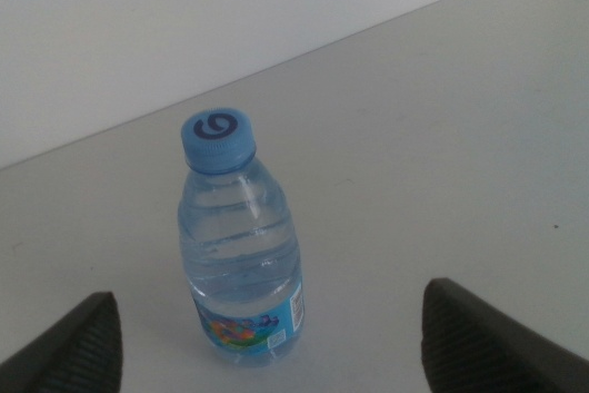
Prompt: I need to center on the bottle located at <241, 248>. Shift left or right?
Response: I'm going with left.

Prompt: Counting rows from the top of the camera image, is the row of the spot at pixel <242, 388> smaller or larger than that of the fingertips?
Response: The row number is larger for the spot at pixel <242, 388>.

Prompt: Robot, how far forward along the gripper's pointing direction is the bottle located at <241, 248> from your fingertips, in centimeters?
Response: Still 12.6 cm.

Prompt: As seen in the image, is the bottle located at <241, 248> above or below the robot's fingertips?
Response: In the image, the bottle located at <241, 248> is above the robot's fingertips.

